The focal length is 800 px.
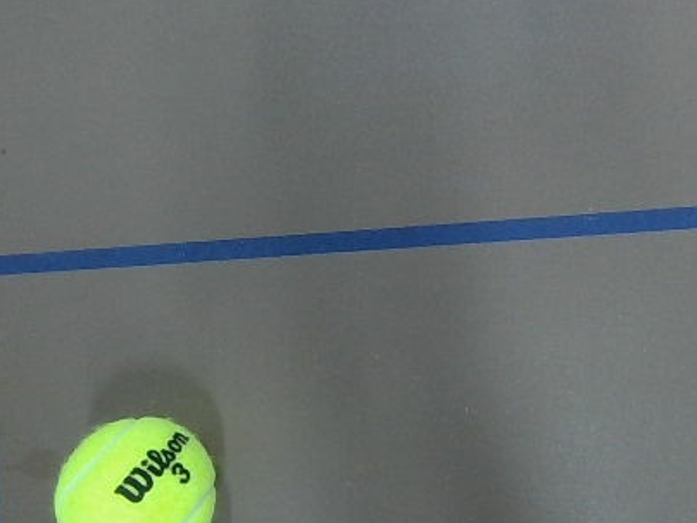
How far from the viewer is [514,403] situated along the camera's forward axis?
0.373 m

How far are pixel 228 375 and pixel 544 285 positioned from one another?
0.522 feet

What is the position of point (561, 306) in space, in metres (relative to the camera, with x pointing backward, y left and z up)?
(-0.366, -0.099, -0.021)

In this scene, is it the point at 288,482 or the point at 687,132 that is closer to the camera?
the point at 687,132

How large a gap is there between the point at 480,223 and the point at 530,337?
5.8 cm

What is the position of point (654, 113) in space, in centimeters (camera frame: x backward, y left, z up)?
(-35.2, -14.0, 6.8)

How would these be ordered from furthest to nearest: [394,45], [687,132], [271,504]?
[271,504] > [394,45] > [687,132]

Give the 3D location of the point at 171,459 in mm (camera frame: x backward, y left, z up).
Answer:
(-355, 76, -85)

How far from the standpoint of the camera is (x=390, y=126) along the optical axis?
0.376m

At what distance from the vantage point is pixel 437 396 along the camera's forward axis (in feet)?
1.246

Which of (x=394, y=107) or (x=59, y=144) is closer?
(x=394, y=107)

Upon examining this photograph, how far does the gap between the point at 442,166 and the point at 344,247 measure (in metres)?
0.061

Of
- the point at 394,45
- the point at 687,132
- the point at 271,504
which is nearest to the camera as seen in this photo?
the point at 687,132

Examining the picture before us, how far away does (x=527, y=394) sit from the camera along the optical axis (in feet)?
1.219

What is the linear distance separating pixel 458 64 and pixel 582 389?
0.163m

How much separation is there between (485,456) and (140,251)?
0.195 metres

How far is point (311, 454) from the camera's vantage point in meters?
0.393

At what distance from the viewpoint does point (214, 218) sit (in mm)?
395

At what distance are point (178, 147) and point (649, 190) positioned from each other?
22.6 centimetres

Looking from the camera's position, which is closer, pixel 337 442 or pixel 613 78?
pixel 613 78

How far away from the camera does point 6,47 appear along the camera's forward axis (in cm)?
41.0

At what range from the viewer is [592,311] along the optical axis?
0.364m

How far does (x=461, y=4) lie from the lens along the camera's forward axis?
1.201 feet
